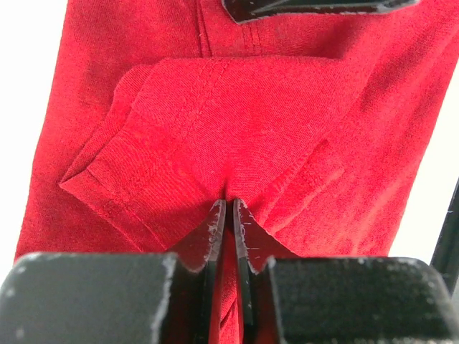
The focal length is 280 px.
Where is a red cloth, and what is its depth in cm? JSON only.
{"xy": [229, 129], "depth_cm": 13.8}
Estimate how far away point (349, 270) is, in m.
0.034
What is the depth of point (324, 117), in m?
0.149
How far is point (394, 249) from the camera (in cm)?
20.1
